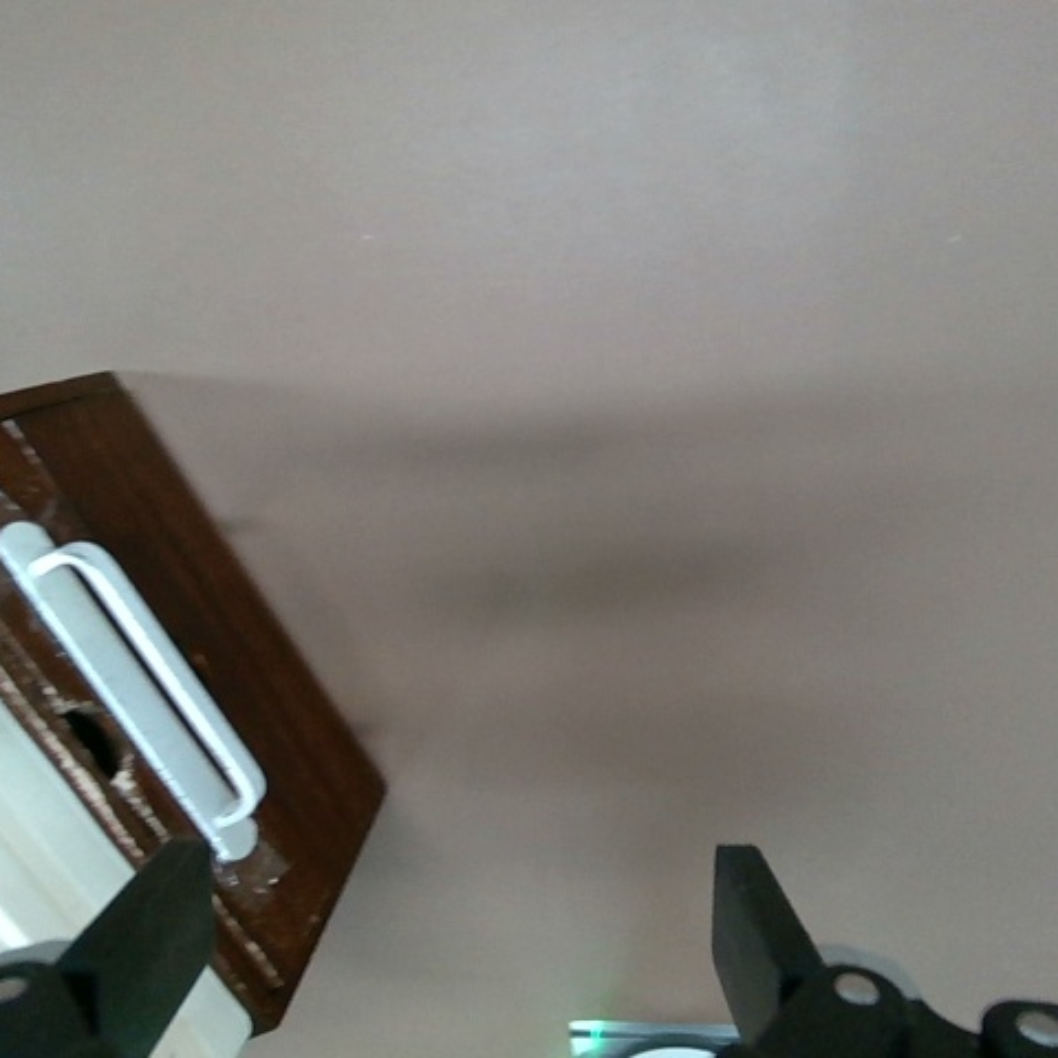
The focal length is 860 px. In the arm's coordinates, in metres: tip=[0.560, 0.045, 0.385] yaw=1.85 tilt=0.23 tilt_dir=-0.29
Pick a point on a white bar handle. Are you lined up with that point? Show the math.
White bar handle: pixel (104, 627)
Spot straight below the gripper: (572, 407)
Error right in the image ≈ -0.228 m
Error up in the image ≈ -0.082 m
Image right, in the arm's axes = (cos(yaw), sin(yaw)) = (cos(1.85), sin(1.85)) = (-0.276, 0.961)
Image up, in the arm's axes = (-sin(yaw), cos(yaw)) = (-0.961, -0.276)
Move = error right × image right + error up × image up = -0.228 × (-0.276, 0.961) + (-0.082) × (-0.961, -0.276) = (0.142, -0.196) m
Goal = tip + move = (0.560, 0.045) + (0.142, -0.196) = (0.702, -0.151) m
Distance to move = √(0.142² + (-0.196)²) = 0.242 m
Lined up (within 0.02 m)? 0.242 ≥ 0.02, so no
